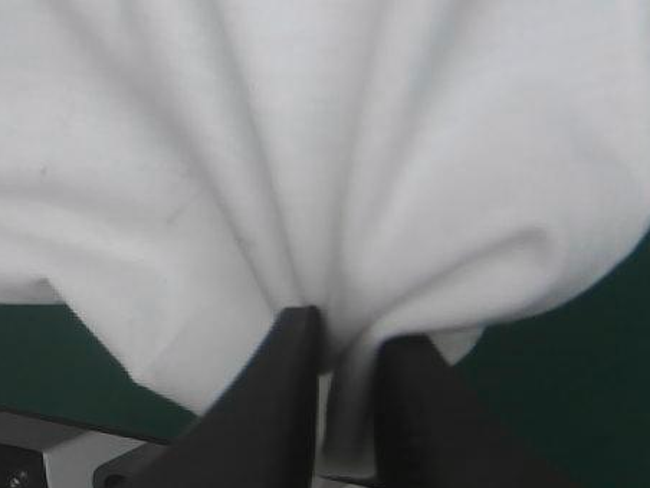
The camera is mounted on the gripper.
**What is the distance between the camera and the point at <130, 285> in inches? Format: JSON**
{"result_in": 6.2}

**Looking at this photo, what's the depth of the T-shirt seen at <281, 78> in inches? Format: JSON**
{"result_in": 5.1}

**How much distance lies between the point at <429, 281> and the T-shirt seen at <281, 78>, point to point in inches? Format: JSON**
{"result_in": 1.9}

